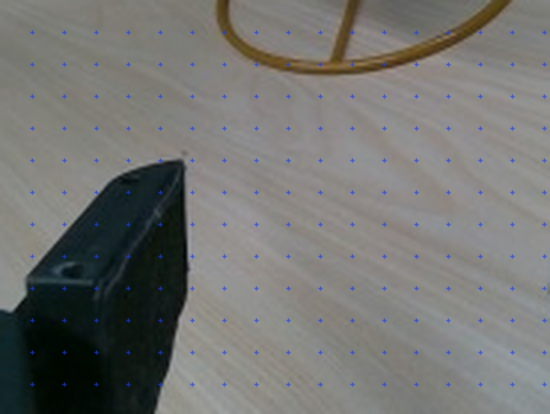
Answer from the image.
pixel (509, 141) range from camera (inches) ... 9.2
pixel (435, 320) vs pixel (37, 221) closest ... pixel (435, 320)
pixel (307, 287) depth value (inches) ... 8.6
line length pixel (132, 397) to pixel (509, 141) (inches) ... 7.5
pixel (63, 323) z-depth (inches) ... 2.8
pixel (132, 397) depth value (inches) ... 3.1
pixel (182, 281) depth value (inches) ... 4.0
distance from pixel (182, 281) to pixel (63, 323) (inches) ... 1.3
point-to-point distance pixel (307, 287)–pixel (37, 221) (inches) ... 4.9
